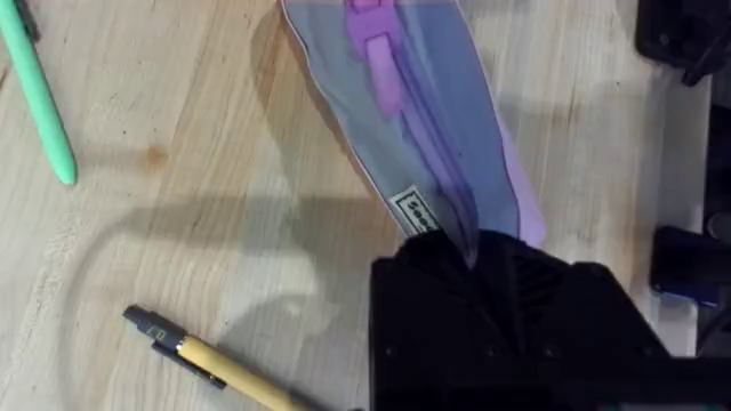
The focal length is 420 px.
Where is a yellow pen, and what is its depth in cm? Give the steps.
Location: (217, 365)
Endpoints: (203, 377), (218, 352)
Apparent size = sqrt((218 - 203)^2 + (377 - 352)^2) = 29 px
True size: about 1.4 cm
Distance from the camera = focal length * true size / apparent size = 420 * 1.4 / 29 = 20.3 cm
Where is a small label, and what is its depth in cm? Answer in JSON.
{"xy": [417, 214], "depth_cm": 18.1}
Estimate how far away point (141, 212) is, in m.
0.226
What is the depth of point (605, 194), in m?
0.285
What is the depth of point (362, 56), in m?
0.169
